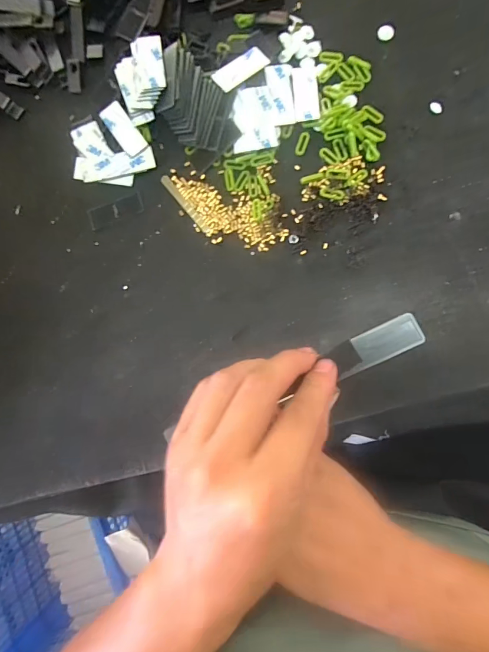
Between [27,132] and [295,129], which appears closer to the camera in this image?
[295,129]

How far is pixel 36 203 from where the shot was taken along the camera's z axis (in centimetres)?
32.4

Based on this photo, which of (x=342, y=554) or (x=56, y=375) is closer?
(x=342, y=554)

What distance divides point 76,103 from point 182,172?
12.4 centimetres

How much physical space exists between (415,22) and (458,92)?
0.070m

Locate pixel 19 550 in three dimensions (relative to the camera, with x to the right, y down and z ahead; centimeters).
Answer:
(-46.5, 46.4, 71.8)

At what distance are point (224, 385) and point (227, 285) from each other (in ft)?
0.425

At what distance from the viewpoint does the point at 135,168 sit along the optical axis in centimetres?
30.5

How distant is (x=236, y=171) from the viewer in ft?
0.986

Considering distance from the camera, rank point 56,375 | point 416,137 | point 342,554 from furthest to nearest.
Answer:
point 56,375 → point 416,137 → point 342,554

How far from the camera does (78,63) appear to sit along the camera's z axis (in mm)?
315

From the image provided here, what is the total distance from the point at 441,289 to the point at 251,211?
167 millimetres

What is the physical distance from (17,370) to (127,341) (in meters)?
0.109

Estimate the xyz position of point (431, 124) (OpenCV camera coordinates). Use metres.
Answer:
(0.152, -0.164, 0.282)

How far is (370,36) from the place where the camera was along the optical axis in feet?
0.954

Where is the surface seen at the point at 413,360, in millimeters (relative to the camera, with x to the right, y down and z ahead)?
(136, 28, 278)

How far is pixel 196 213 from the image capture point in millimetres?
303

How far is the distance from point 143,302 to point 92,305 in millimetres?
47

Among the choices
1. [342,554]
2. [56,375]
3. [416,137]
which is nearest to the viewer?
[342,554]

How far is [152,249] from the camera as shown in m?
0.310

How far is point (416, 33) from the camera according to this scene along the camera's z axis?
287 mm

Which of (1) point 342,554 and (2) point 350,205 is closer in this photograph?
(1) point 342,554

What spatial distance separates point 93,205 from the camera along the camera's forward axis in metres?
0.315
